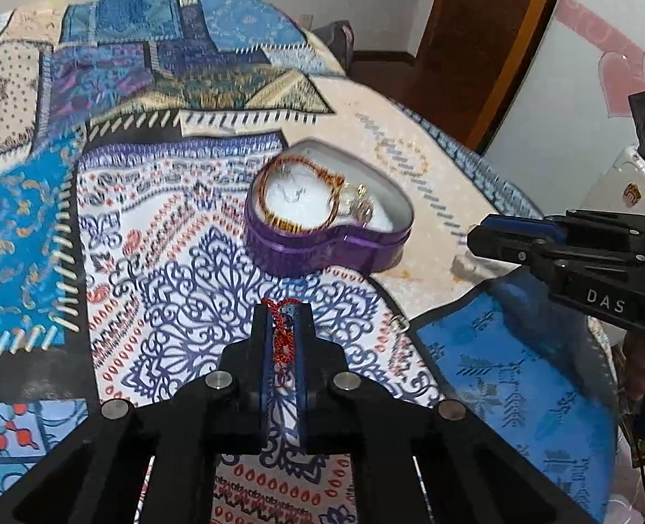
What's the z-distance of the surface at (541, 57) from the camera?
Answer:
31.5 in
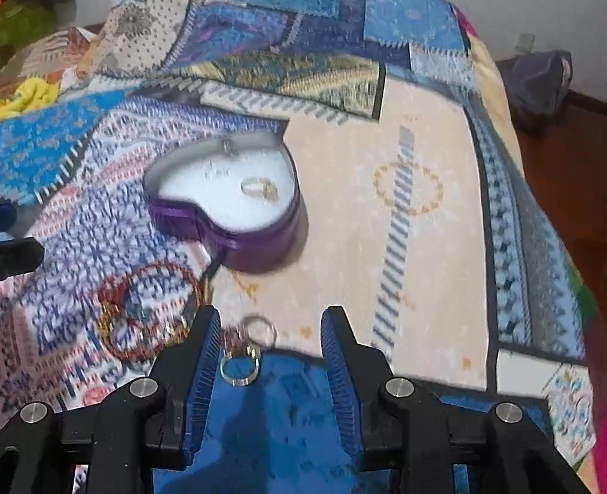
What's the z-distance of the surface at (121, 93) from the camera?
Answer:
13.6 in
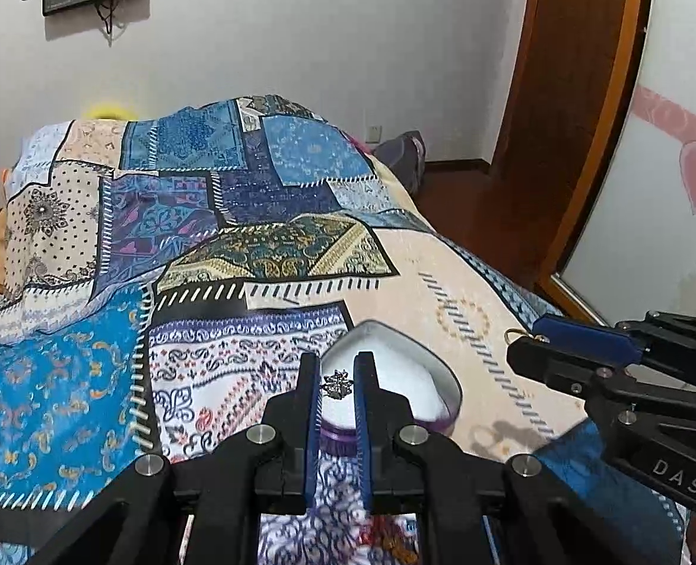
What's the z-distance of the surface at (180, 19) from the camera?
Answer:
38.5 in
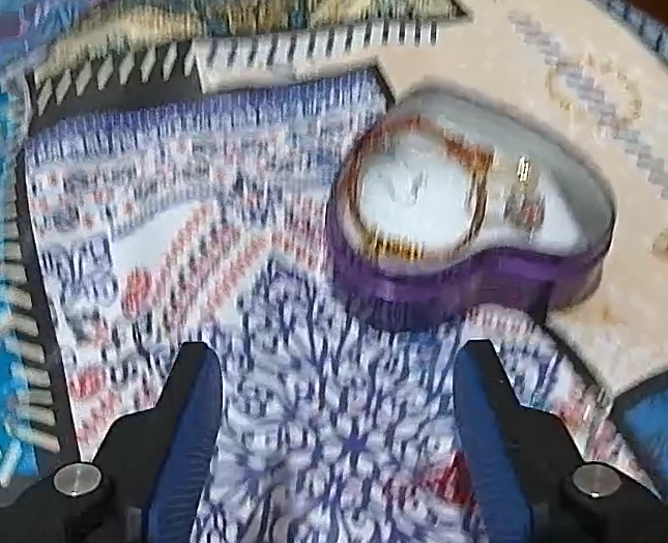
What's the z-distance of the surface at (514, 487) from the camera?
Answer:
3.3 in
